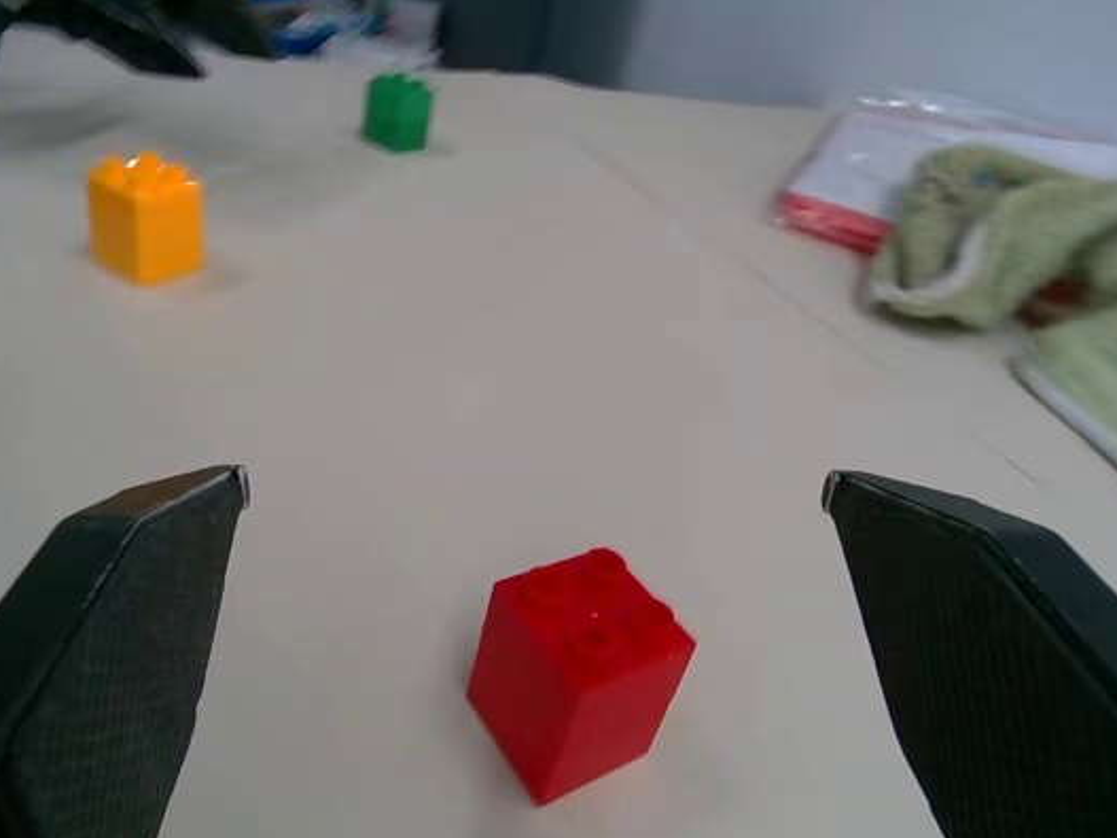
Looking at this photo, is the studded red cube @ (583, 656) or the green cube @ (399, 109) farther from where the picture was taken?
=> the green cube
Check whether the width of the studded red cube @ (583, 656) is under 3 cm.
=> nope
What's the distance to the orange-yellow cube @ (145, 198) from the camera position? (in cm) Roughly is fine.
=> 30 cm
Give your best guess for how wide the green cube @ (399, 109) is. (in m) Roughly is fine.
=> 0.04 m
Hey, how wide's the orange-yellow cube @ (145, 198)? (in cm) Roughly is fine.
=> 4 cm
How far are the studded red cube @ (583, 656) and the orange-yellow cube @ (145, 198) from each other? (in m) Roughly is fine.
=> 0.24 m
